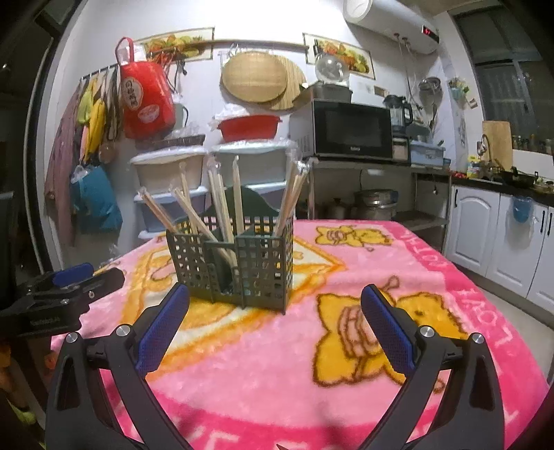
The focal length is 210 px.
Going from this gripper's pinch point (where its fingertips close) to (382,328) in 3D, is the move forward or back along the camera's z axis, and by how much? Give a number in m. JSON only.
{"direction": "back", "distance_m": 0.050}

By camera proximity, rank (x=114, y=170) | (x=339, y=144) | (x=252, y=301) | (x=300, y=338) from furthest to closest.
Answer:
(x=114, y=170) > (x=339, y=144) > (x=252, y=301) > (x=300, y=338)

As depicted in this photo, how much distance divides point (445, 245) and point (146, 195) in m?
1.78

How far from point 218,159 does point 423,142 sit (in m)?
1.32

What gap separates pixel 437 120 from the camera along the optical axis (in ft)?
4.24

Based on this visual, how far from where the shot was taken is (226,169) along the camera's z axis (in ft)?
2.67

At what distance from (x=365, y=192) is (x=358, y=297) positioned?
0.90 m

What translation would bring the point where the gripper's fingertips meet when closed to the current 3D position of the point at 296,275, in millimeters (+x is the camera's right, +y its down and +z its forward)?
(36, 46, 227)

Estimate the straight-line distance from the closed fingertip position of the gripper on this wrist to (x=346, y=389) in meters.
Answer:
0.13

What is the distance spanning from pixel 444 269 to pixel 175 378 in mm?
462

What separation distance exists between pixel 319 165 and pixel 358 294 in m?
0.66

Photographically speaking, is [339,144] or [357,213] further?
[357,213]

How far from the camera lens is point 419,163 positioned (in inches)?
42.54

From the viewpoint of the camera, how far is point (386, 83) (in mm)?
1227

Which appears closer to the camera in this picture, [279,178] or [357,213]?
[279,178]

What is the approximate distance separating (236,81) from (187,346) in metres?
1.24

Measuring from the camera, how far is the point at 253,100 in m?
1.02

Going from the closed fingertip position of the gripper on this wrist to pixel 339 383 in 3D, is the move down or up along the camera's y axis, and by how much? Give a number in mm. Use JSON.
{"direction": "down", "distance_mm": 109}

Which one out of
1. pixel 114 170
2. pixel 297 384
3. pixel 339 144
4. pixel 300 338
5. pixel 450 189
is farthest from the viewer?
pixel 450 189

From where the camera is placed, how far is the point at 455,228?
1143 mm

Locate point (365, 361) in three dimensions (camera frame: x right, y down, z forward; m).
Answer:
(0.093, 0.138, 0.172)

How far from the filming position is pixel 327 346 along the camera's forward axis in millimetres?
202

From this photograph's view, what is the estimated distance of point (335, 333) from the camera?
222mm

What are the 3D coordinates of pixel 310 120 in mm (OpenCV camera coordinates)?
(159, -477, 855)

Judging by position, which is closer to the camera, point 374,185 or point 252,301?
point 252,301

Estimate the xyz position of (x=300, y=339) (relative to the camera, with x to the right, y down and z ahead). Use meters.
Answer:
(0.030, 0.128, 0.218)

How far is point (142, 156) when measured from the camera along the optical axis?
711 millimetres
